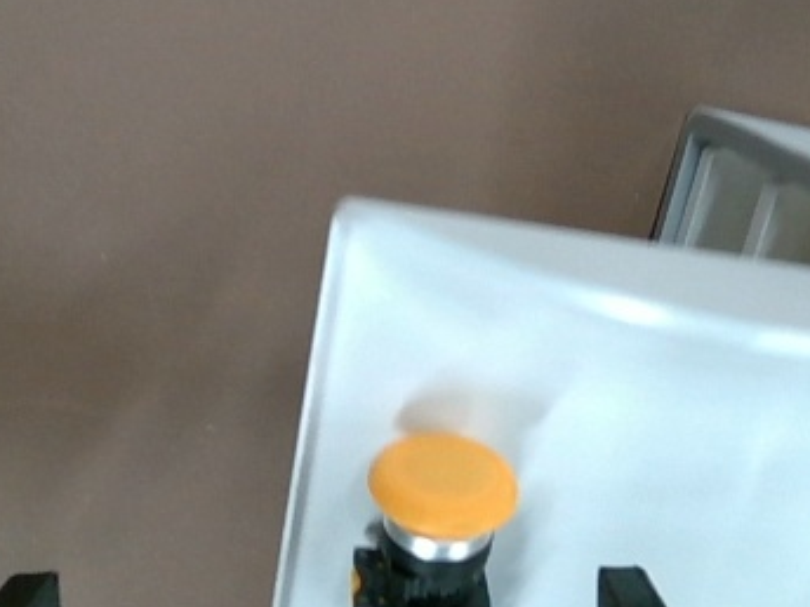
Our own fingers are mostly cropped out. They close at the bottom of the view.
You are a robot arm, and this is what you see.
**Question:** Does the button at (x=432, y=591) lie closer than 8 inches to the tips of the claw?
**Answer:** yes

